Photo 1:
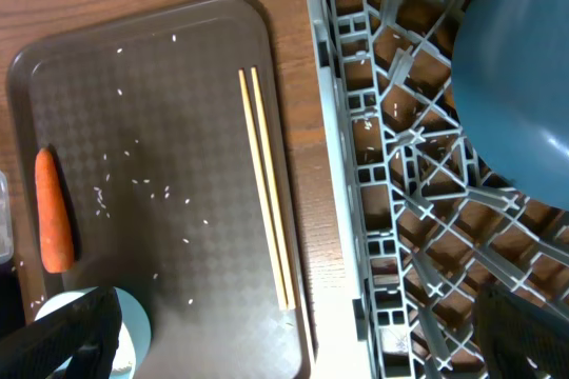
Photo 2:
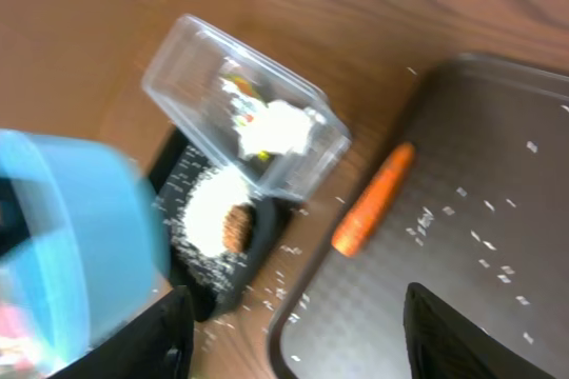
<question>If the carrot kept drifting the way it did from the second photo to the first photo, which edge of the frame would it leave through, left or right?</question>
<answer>left</answer>
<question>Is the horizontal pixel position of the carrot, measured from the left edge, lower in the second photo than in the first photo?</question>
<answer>no</answer>
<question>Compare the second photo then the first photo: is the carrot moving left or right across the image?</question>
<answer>left</answer>
